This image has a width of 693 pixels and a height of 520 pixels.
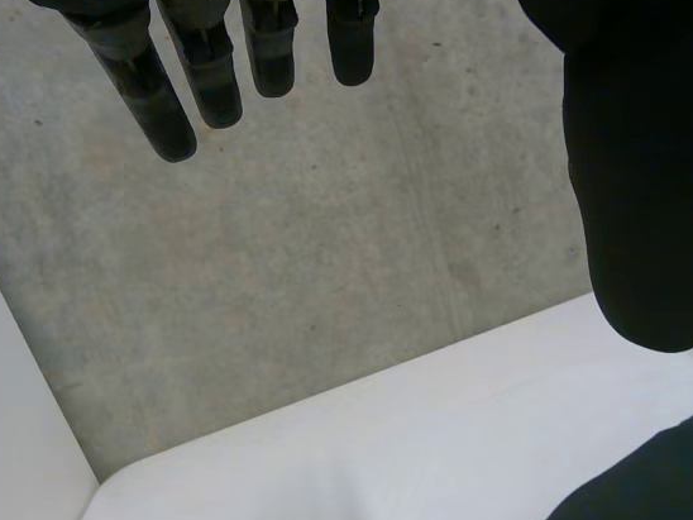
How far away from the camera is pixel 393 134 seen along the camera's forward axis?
69.0cm

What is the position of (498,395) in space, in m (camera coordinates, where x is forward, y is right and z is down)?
(0.584, 0.183, 0.162)

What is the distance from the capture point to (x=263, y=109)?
0.66 metres

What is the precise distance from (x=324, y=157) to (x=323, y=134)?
3.0 cm

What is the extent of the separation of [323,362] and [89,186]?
0.39 metres

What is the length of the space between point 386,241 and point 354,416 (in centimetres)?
24.7

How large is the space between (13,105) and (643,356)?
0.81 meters

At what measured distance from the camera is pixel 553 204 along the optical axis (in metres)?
0.74

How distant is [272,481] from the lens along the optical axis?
0.57 meters

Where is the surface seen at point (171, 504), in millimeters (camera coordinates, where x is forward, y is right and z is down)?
(600, -212, 295)

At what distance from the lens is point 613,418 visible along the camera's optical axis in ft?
1.56

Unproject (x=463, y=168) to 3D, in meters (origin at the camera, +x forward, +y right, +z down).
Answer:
(0.713, 0.169, -0.132)

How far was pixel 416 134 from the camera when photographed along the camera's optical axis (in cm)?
69.5

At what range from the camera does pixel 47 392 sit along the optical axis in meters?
0.67

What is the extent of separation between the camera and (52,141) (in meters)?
0.63

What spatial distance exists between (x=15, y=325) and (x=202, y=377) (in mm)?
246

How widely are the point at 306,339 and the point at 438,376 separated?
0.640 feet

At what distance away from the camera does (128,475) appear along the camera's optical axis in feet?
2.27

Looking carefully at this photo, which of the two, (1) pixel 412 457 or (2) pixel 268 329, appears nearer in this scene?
(1) pixel 412 457

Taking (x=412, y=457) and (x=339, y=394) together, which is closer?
(x=412, y=457)
